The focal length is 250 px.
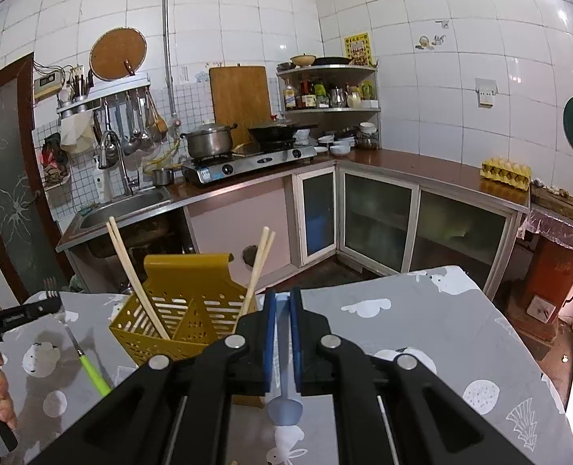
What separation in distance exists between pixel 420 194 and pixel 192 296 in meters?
1.129

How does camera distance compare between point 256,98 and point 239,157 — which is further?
point 256,98

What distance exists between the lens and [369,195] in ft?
4.434

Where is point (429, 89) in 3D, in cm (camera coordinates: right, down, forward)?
(94.5, -93.4, 122.6)

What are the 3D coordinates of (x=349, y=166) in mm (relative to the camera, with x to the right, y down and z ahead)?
(365, -380, 1360)

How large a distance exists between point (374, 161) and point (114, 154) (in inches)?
58.83

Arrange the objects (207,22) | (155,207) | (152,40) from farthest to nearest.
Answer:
(207,22), (152,40), (155,207)

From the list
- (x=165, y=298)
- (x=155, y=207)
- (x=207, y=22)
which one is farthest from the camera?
(x=207, y=22)

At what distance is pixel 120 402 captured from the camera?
1.63 inches

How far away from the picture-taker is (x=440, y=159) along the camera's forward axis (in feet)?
4.472

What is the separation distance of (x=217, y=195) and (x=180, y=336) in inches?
37.72

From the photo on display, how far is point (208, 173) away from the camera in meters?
1.079

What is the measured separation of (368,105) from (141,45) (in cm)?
160.2

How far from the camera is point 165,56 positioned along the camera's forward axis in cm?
111.8

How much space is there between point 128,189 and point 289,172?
0.926m

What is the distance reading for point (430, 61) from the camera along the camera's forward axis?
1.115m

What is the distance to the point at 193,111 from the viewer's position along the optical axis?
4.505ft

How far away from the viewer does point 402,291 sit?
0.386 metres

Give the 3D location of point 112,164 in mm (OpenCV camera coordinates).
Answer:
(-1007, -391, 1138)

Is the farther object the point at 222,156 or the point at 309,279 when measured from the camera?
the point at 309,279

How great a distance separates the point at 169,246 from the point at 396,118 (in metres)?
1.768

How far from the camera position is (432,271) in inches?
16.51

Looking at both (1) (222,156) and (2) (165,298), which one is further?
(1) (222,156)
